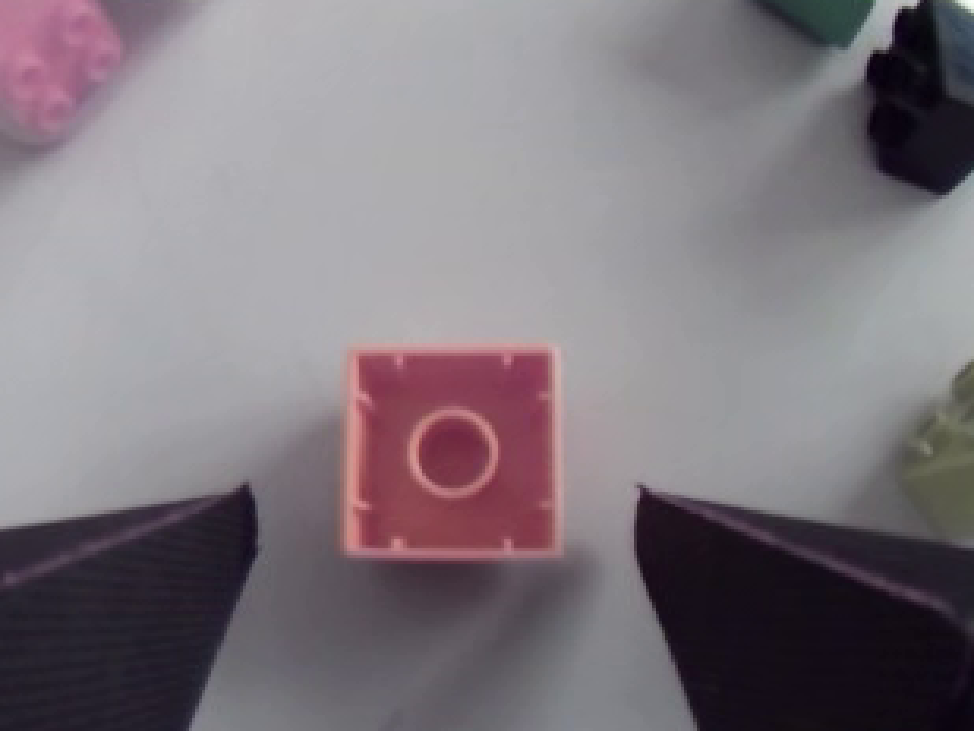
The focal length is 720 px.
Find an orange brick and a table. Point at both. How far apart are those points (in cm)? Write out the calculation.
Orange brick: at (449, 452), depth ≈ 10.5 cm
Table: at (96, 282), depth ≈ 13.9 cm
Difference across the image ≈ 7.9 cm
Depth difference = 13.9 − 10.5 = 3.4 cm
Total distance = √(difference across the image² + depth difference²) = √(7.9² + 3.4²) = 8.6 cm
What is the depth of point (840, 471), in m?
0.12
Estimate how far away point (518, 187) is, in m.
0.14
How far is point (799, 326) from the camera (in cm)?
12.6
